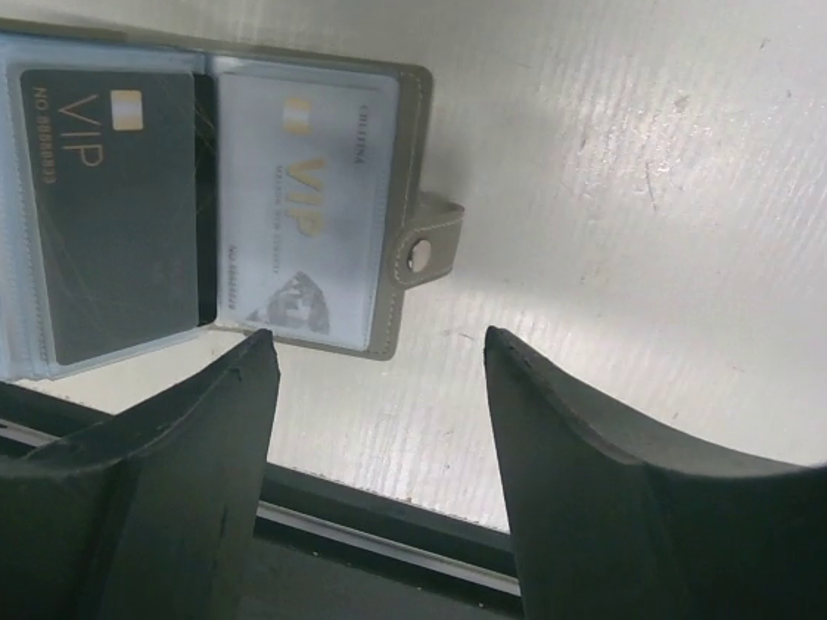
Q: Are the gripper and the pale card at [304, 208] aligned to within 4 cm?
A: yes
Q: How far forward is the pale card at [304, 208], measured from the fingertips along where the gripper points?
A: 5.3 cm
Q: Check whether the dark card at [120, 215] sits less than 6.2 cm away from the jaw tips.
A: no
